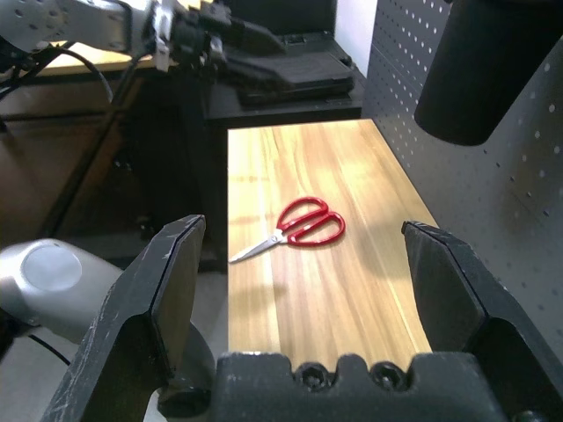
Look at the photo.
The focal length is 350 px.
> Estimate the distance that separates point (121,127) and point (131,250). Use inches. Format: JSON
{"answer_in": 19.6}
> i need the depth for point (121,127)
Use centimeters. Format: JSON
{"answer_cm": 90.6}
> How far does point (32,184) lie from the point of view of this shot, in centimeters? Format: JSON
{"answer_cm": 154.2}
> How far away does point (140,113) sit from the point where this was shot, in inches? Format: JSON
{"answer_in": 34.4}
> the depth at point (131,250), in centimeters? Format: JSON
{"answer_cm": 123.7}
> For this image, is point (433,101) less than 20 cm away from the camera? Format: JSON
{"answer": false}
